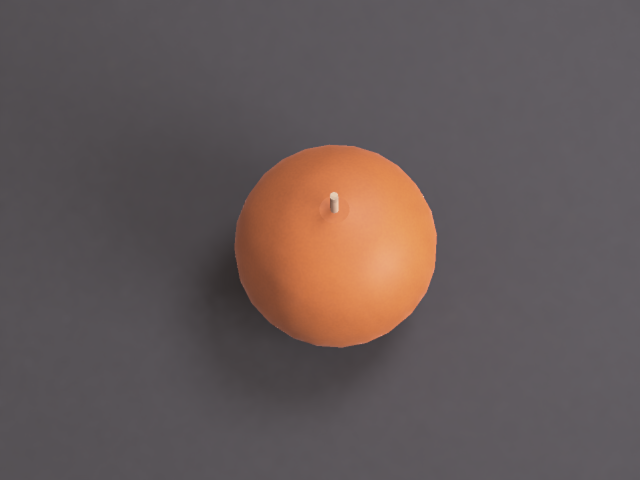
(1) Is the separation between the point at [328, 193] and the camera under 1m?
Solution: Yes
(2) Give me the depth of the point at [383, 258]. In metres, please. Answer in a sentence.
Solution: The camera sees the point at [383, 258] at a depth of 0.695m.
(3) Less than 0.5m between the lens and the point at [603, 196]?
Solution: No
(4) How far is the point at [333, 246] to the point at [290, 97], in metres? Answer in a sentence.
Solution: The segment joining the point at [333, 246] and the point at [290, 97] has a length of 0.097m.
